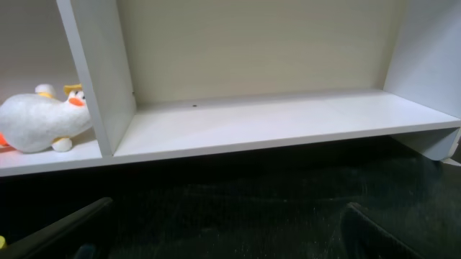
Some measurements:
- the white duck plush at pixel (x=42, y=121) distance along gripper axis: 17.9 centimeters
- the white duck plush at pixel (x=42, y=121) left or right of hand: left
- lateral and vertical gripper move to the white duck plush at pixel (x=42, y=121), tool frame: left: 23.1 centimeters / down: 5.0 centimeters
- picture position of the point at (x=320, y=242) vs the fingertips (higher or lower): lower
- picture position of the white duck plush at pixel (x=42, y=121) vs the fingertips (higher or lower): higher
